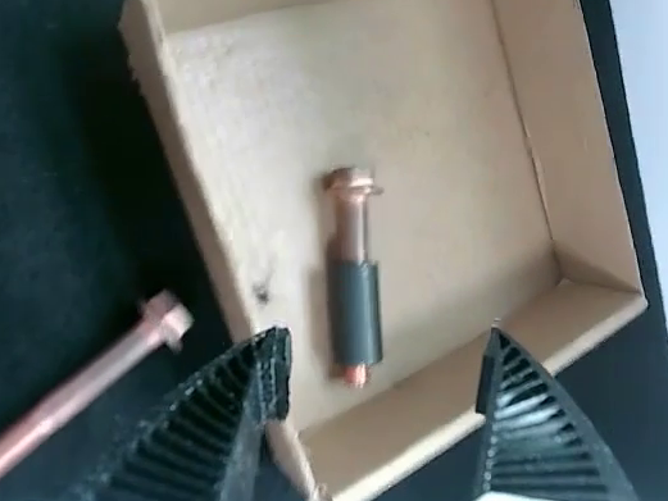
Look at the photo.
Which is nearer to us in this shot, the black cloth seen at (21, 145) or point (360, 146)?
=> The black cloth seen at (21, 145).
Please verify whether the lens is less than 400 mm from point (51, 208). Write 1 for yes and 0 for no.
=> 1
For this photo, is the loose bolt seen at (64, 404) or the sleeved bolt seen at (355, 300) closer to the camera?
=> The loose bolt.
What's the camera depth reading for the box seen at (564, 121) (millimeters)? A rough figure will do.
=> 269 mm.
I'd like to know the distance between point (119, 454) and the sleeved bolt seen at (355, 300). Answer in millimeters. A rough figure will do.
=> 141 mm.
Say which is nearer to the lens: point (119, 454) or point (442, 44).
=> Point (119, 454).
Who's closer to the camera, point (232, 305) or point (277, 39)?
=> Point (232, 305).
